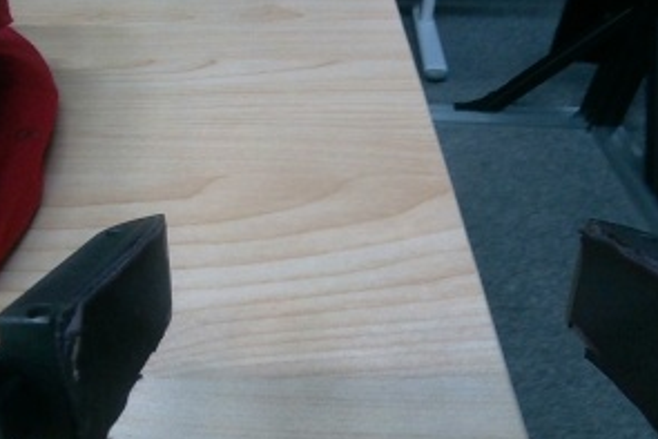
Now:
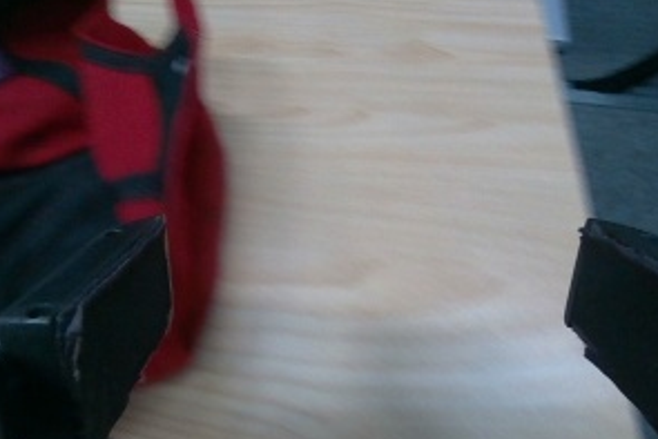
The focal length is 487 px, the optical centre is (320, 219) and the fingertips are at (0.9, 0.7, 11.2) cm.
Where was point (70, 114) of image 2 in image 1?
out of view
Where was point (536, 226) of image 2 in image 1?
[390, 135]
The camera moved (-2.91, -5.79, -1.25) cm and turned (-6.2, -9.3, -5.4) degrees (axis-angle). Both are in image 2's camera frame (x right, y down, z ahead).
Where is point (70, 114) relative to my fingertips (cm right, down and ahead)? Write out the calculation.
Match in image 1: out of view, so can't triangulate
Depth by eye ≈ 24.1 cm
Right of the camera ≈ -12.5 cm
Down from the camera ≈ -5.3 cm
From the fingertips = (right, down, depth) − fingertips = (-12.5, -5.3, 24.1) − (0.9, 0.7, 11.2) = (-13.4, -6.0, 12.9) cm
Between the fingers? no
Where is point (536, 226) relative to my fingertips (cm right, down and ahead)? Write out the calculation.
Match in image 1: (390, 135)
Lens distortion: small
With the camera's turn undone = (390, 135) rotated by (6.2, 9.3, 5.4) degrees = (487, 86)
Disparity in y = 86 − 226 = -140 px
Pixels from centre = 86 − 219 = -133 px
Depth = (focal length × move down − pixels from centre × move ahead) / disparity = (487 × (-5.79) − (-133) × (-1.25)) / (-140) = (-2819.73 − 166.25) / (-140) = -2985.98 / (-140) = 21.3 cm
Right of the camera = (x − centre x) × depth / focal length = (536 − 320) × 21.3 / 487 = 9.4 cm
Down from the camera = (y − centre y) × depth / focal length = (226 − 219) × 21.3 / 487 = 0.3 cm
From the fingertips = (right, down, depth) − fingertips = (9.4, 0.3, 21.3) − (0.9, 0.7, 11.2) = (8.5, -0.4, 10.1) cm
Between the fingers? no
